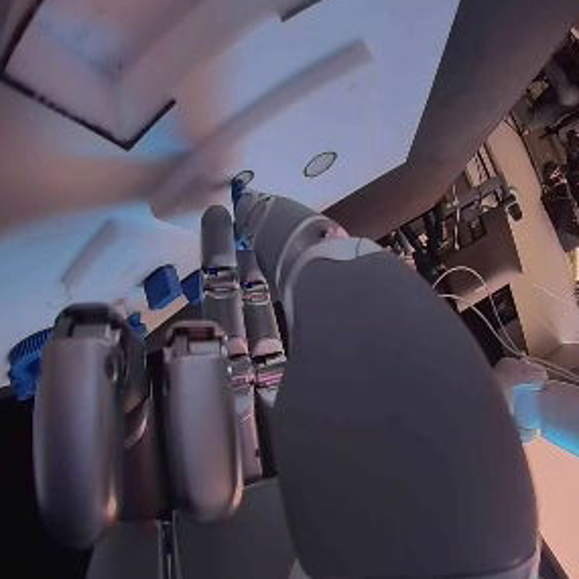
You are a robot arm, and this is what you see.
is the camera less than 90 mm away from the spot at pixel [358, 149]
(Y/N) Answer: N
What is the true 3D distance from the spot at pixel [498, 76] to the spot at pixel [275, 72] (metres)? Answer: 0.194 m
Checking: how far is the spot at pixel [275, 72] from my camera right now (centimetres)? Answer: 8.9 cm
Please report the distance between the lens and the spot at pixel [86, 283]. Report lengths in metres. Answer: 0.132 m
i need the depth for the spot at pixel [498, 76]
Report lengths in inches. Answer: 6.0 in
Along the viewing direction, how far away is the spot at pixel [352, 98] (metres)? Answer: 0.115 m
